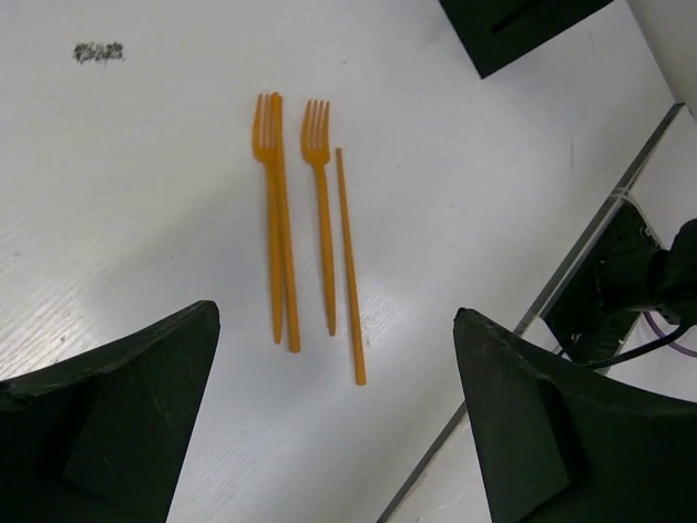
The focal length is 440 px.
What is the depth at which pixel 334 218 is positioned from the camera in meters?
0.342

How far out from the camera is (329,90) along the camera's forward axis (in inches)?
13.69

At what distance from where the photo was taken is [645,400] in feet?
0.225

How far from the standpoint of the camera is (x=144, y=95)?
0.287 m

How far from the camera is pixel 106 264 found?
0.271 metres

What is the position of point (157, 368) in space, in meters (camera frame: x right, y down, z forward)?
(-0.047, 0.026, 0.106)

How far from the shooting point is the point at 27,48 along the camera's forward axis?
0.260m

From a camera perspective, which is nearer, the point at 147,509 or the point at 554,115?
the point at 147,509

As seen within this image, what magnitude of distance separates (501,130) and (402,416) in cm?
28.7

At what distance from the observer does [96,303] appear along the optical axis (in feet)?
0.877

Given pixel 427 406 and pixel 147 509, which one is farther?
pixel 427 406

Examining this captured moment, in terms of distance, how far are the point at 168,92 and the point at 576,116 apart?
16.63 inches

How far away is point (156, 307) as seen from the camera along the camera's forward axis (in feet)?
0.925

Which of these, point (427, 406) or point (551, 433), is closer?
point (551, 433)

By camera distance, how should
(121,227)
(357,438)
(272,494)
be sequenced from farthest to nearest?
(357,438) > (272,494) > (121,227)

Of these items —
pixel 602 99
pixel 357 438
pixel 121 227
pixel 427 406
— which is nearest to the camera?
pixel 121 227

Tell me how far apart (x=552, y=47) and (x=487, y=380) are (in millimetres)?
482

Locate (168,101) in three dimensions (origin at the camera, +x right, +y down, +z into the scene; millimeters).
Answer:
(-121, -108, 294)

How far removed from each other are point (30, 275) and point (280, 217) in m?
0.157

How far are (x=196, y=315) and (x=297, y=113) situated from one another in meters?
0.239

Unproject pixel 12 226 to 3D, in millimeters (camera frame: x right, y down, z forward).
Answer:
(-195, -20, 251)

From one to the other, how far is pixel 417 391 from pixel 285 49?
0.967 ft

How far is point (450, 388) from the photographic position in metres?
0.382
